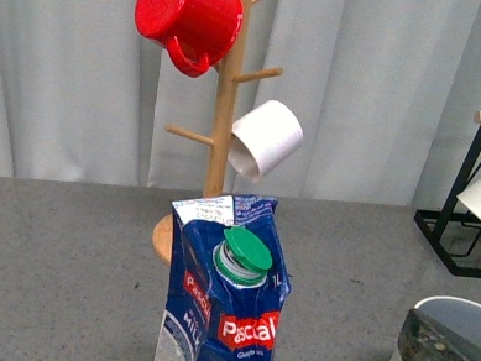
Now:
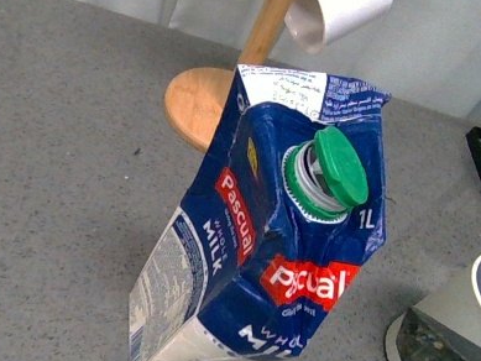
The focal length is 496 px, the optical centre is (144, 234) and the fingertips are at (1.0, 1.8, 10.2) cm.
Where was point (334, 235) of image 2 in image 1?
[259, 295]
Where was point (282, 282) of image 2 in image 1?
[229, 332]
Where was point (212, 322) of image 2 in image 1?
out of view
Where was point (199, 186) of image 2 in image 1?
[174, 288]
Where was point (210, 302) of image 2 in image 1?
out of view
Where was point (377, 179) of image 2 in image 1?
[278, 253]
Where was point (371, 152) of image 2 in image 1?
[270, 237]
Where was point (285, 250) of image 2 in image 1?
[223, 309]
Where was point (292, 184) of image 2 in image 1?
[220, 267]
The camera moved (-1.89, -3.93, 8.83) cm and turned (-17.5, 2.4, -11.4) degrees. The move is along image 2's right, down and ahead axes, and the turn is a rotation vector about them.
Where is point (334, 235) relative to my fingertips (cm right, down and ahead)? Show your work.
Match in image 1: (259, 295)
Lens distortion: small
Corrected for the turn = (259, 295) rotated by (17.5, -2.4, 11.4) degrees = (238, 163)
Disparity in x = 238 − 334 = -96 px
Pixels from centre = 238 − 144 = 94 px
Depth = (focal length × move right − pixels from centre × move ahead) / disparity = (496 × (-1.89) − 94 × 8.83) / (-96) = (-937.44 − 830.02) / (-96) = -1767.46 / (-96) = 18.4 cm
Right of the camera = (x − centre x) × depth / focal length = (334 − 144) × 18.4 / 496 = 7.0 cm
Down from the camera = (y − centre y) × depth / focal length = (235 − 234) × 18.4 / 496 = 0.0 cm
Offset = (right, down, depth) − fingertips = (7.0, 0.0, 18.4) − (1.0, 1.8, 10.2) = (6.0, -1.8, 8.2) cm
Would the fingertips close on that exact spot? no
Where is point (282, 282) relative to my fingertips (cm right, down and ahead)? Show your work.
Match in image 1: (229, 332)
Lens distortion: small
Corrected for the turn = (229, 332) rotated by (17.5, -2.4, 11.4) degrees = (201, 192)
Disparity in y = 192 − 282 = -90 px
Pixels from centre = 192 − 234 = -42 px
Depth = (focal length × move down − pixels from centre × move ahead) / disparity = (496 × (-3.93) − (-42) × 8.83) / (-90) = (-1949.28 − (-370.86)) / (-90) = -1578.42 / (-90) = 17.5 cm
Right of the camera = (x − centre x) × depth / focal length = (282 − 144) × 17.5 / 496 = 4.9 cm
Down from the camera = (y − centre y) × depth / focal length = (282 − 234) × 17.5 / 496 = 1.7 cm
Offset = (right, down, depth) − fingertips = (4.9, 1.7, 17.5) − (1.0, 1.8, 10.2) = (3.9, -0.1, 7.3) cm
Would the fingertips close on that exact spot? no
